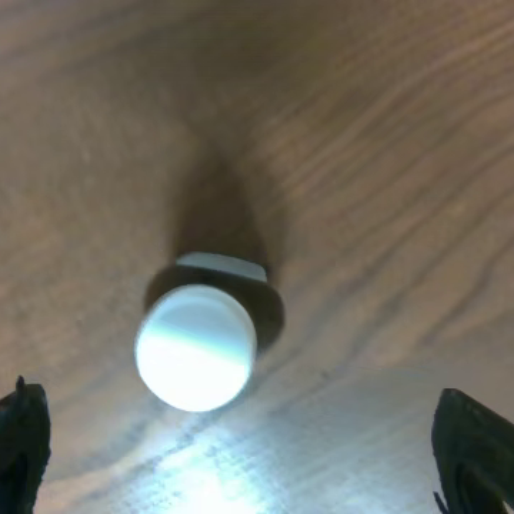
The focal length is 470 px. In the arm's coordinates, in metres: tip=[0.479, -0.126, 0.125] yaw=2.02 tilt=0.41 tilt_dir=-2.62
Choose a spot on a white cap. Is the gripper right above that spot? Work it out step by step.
White cap: pixel (197, 334)
Going straight down, the gripper lands at: (243, 385)
Error right in the picture ≈ -0.012 m
Error up in the picture ≈ 0.014 m
Picture right, in the arm's axes = (cos(yaw), sin(yaw)) = (cos(2.02), sin(2.02)) = (-0.434, 0.901)
Picture up, in the arm's axes = (-sin(yaw), cos(yaw)) = (-0.901, -0.434)
Move = error right · picture right + error up · picture up = -0.012 · (-0.434, 0.901) + 0.014 · (-0.901, -0.434) = (-0.007, -0.017) m
New position = tip + move = (0.479, -0.126) + (-0.007, -0.017) = (0.472, -0.143) m
Length of the move = √((-0.007)² + (-0.017)²) = 0.018 m
Lined up (within 0.02 m)? 0.018 < 0.02, so yes
